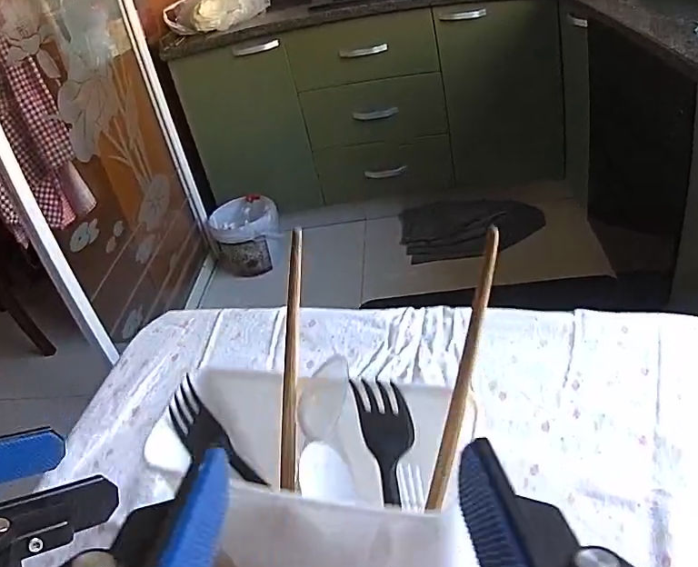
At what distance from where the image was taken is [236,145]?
1.86m

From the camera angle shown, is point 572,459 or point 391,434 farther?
point 572,459

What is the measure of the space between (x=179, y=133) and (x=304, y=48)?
1.704ft

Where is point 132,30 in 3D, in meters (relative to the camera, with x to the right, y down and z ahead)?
(-0.660, -0.793, 1.517)

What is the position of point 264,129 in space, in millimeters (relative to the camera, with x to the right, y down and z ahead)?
(-279, -519, 1823)

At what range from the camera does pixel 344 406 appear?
246 millimetres

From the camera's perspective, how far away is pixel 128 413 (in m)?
0.47

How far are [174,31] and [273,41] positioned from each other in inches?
14.37

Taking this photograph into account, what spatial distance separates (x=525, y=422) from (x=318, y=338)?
0.20 metres

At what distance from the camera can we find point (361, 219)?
2.04 metres

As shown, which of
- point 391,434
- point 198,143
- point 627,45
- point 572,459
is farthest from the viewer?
point 198,143

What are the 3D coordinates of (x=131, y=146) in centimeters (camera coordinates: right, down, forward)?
(-62.4, -40.2, 150.3)

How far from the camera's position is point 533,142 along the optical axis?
1.79m

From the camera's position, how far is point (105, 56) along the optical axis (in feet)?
4.54

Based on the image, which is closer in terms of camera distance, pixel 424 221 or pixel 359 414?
pixel 359 414

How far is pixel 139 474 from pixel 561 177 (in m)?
1.79

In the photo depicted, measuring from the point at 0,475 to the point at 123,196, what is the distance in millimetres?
1398

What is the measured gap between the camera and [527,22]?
152.9 centimetres

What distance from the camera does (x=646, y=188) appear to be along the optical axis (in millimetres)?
1117

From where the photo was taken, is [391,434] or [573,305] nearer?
[391,434]

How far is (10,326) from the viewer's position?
6.454 feet

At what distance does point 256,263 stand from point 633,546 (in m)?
1.68

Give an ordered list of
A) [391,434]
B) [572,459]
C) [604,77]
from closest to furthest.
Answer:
[391,434] → [572,459] → [604,77]
